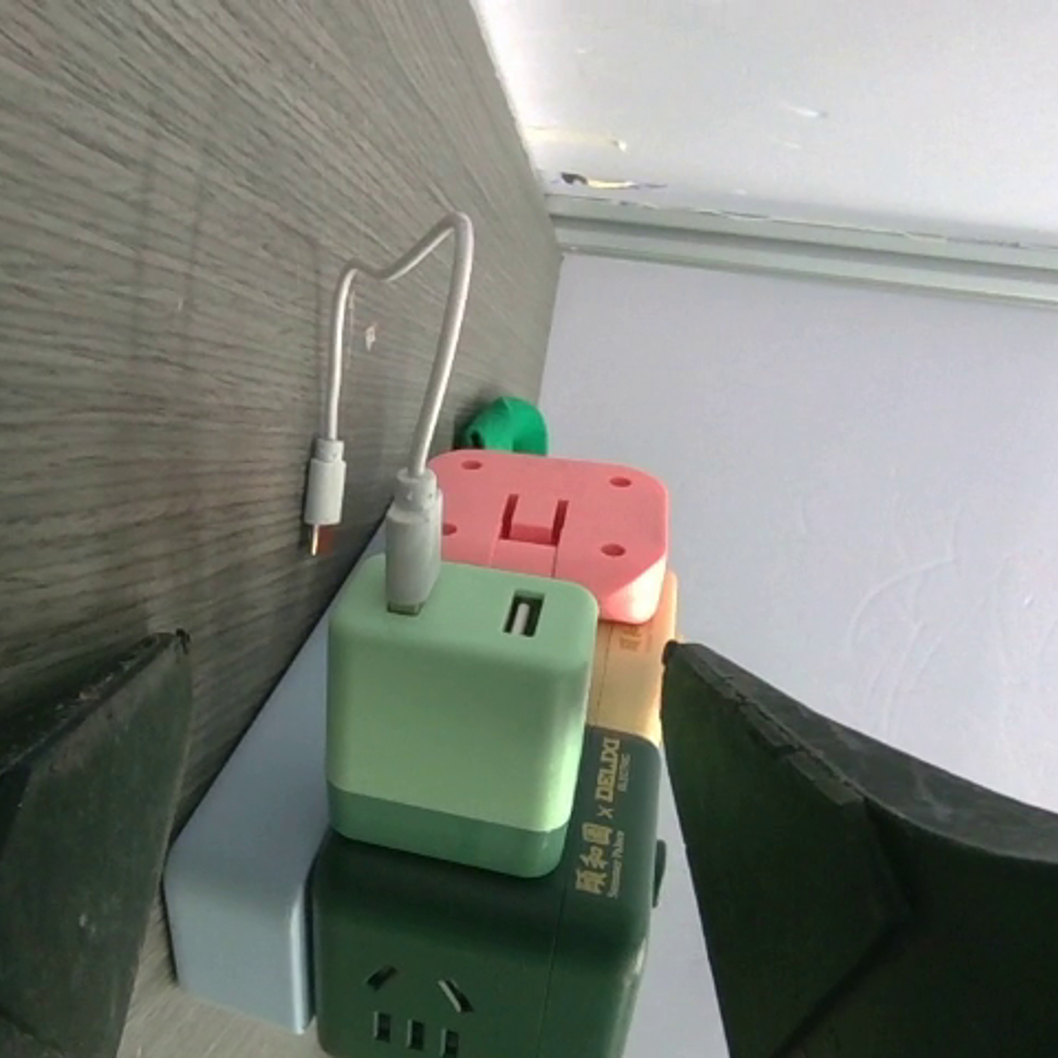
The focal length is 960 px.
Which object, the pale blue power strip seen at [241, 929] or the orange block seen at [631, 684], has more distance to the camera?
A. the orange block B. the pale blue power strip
A. the orange block
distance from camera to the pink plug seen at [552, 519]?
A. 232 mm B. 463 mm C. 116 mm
A. 232 mm
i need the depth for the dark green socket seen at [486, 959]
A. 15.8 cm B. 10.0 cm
A. 15.8 cm
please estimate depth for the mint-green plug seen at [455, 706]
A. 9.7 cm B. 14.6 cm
B. 14.6 cm
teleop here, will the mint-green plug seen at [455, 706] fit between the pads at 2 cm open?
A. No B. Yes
A. No
